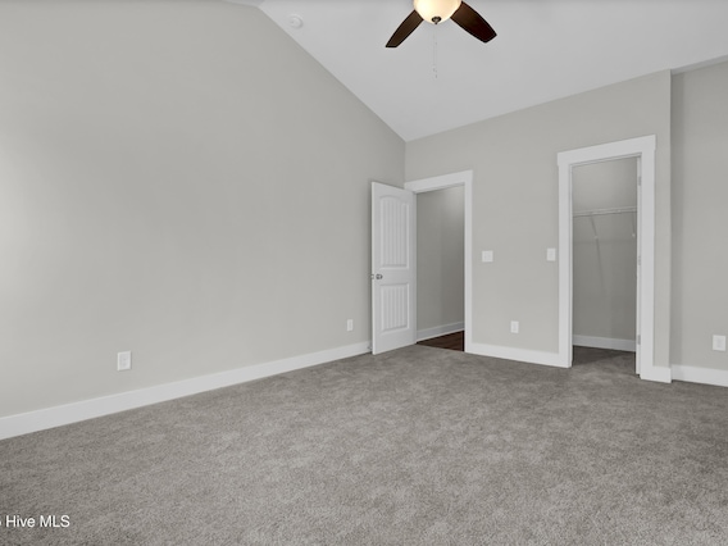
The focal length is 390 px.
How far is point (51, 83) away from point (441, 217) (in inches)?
186

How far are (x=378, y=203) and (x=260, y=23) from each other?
2.15m

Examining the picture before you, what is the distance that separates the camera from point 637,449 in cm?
218

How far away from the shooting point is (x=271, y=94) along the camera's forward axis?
12.5ft

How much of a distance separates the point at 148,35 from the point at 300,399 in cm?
306

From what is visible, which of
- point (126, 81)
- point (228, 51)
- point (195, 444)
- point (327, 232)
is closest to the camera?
point (195, 444)

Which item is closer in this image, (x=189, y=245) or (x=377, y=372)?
(x=189, y=245)

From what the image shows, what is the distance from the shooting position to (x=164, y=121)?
3112 millimetres

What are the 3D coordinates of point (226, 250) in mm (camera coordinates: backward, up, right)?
(-3477, 199, -1225)

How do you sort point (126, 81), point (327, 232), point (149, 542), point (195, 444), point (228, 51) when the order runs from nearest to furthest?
point (149, 542)
point (195, 444)
point (126, 81)
point (228, 51)
point (327, 232)

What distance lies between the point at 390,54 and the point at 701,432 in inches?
155

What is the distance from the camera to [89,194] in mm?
2754

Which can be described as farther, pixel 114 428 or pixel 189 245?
pixel 189 245

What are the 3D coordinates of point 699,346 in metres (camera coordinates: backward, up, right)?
(-3.46, -0.65, 2.97)

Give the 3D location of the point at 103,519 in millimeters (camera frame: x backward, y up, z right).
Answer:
(-1612, -1016, -1074)

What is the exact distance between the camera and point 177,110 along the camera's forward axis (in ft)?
10.4

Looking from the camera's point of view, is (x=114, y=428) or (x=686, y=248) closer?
(x=114, y=428)

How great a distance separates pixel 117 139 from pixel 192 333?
1.59m

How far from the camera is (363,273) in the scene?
4703 mm

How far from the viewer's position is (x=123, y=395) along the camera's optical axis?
9.46 feet

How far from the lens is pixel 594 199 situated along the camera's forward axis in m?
5.02

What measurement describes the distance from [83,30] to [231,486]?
3115 mm

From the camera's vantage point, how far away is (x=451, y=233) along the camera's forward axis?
6168 millimetres
